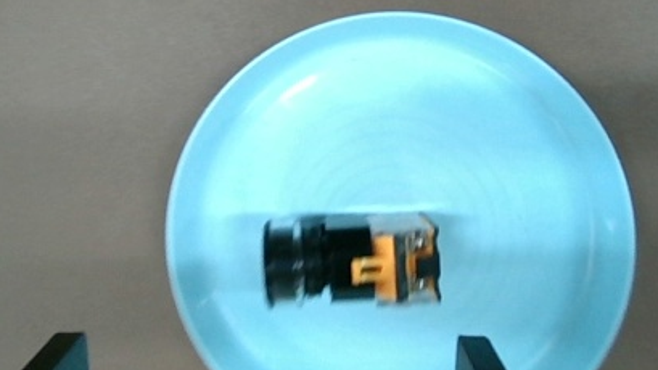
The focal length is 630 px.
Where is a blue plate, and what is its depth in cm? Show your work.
Pixel: (322, 160)
Opposite edges: (195, 347), (602, 127)
Span in pixels = √((602 − 195)² + (347 − 127)²) = 463 px
True span ≈ 18.7 cm
Distance from the camera = focal length × true span ÷ span in pixels = 630 × 18.7 ÷ 463 = 25.4 cm
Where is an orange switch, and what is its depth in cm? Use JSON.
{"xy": [349, 261], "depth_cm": 22.8}
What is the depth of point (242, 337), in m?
0.270
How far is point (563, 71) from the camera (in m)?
0.256
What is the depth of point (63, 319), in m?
0.289
